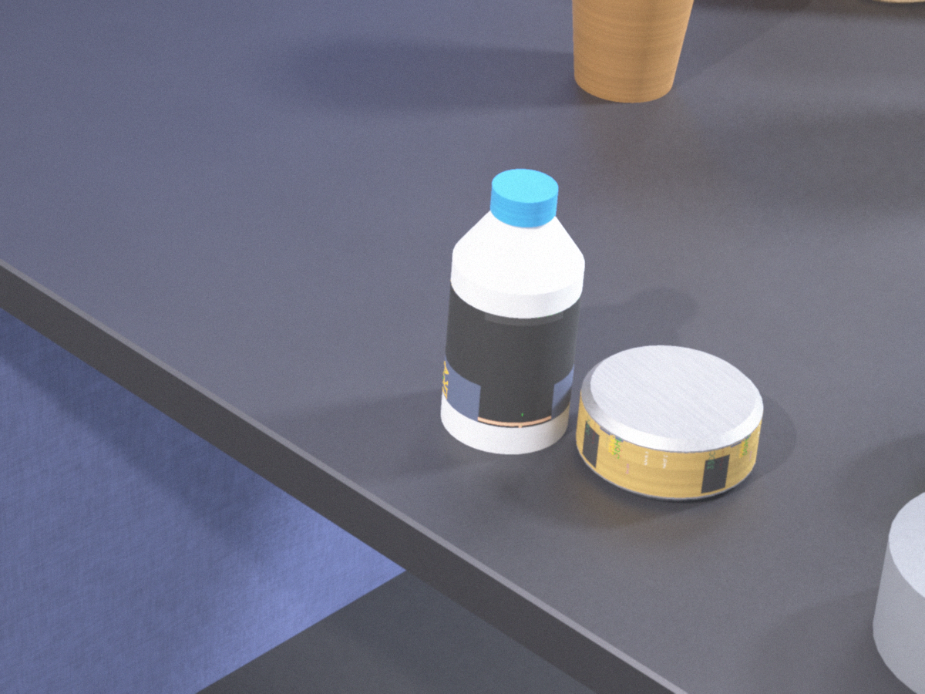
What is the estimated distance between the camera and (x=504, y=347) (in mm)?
1327

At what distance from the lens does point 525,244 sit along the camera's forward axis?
51.64 inches

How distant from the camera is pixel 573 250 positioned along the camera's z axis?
1330 mm

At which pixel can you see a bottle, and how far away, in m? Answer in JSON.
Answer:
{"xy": [512, 321], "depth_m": 1.319}

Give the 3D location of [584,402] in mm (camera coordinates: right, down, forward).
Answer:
(56, 26, 1344)

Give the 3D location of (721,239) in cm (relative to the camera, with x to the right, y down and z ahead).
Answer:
(13.7, -5.7, 153.6)

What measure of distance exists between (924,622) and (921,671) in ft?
0.08

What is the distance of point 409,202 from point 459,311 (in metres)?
0.22

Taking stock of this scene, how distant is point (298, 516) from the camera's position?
7.329 ft

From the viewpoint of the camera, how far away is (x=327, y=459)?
4.418 ft

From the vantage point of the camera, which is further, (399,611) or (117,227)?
(399,611)

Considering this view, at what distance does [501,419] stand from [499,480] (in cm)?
2.9

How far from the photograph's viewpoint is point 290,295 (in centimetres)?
146.2

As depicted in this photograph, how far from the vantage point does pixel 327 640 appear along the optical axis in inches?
90.43

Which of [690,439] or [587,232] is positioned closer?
[690,439]

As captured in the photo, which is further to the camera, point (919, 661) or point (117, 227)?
point (117, 227)

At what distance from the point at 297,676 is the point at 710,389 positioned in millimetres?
966

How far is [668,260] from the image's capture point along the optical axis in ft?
4.97
